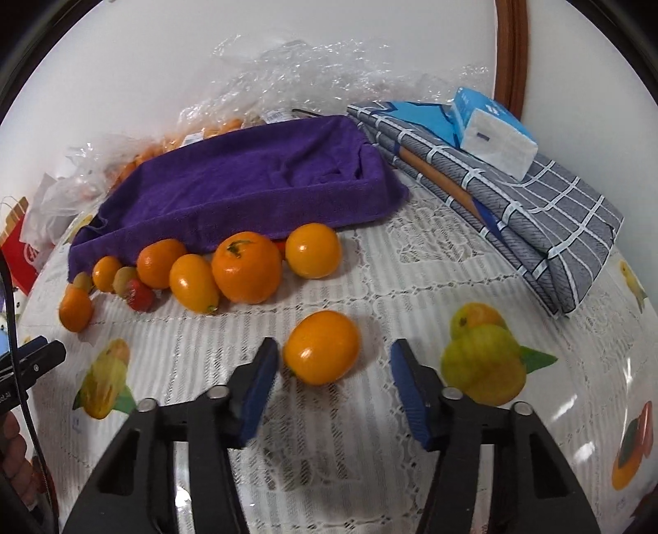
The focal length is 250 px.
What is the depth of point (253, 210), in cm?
16.5
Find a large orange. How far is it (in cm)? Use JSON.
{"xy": [247, 260], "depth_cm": 12.9}
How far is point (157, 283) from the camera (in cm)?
14.4
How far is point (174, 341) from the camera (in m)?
0.134
